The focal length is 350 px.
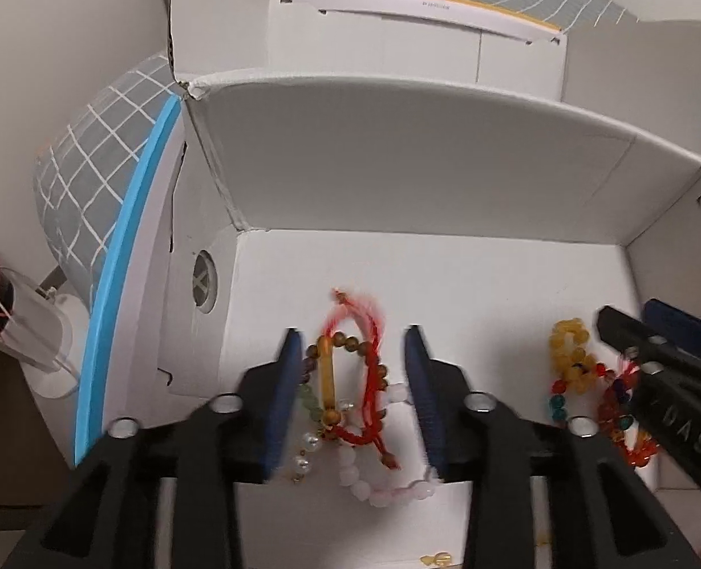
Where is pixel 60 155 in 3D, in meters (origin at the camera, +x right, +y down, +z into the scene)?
(-0.326, -0.136, 0.271)

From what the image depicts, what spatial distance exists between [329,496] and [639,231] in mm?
306

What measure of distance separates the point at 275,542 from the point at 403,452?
93 millimetres

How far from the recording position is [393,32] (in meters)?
0.29

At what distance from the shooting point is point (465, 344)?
0.684ft

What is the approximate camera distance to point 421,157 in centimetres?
16.9

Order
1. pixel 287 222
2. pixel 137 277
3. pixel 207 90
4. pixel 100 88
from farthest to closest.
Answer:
pixel 100 88
pixel 287 222
pixel 207 90
pixel 137 277

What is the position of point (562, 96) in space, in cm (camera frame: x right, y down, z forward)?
(25.5, -21.9, 31.9)

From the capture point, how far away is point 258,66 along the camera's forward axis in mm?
262

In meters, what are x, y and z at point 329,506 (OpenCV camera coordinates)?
(-0.012, 0.126, 0.169)

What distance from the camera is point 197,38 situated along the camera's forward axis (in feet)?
0.42

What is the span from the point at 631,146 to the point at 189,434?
240 mm

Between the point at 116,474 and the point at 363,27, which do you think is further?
the point at 363,27

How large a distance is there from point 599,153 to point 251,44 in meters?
0.27

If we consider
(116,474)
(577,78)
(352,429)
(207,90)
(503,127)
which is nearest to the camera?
(116,474)

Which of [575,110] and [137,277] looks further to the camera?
[575,110]

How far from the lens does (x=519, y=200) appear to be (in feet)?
0.65

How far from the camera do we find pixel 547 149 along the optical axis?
0.16 m

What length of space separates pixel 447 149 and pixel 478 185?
36 millimetres

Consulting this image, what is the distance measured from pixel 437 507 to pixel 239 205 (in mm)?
217

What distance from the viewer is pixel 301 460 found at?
17.9cm

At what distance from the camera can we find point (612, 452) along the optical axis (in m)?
0.06

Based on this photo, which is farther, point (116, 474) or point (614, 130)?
point (614, 130)
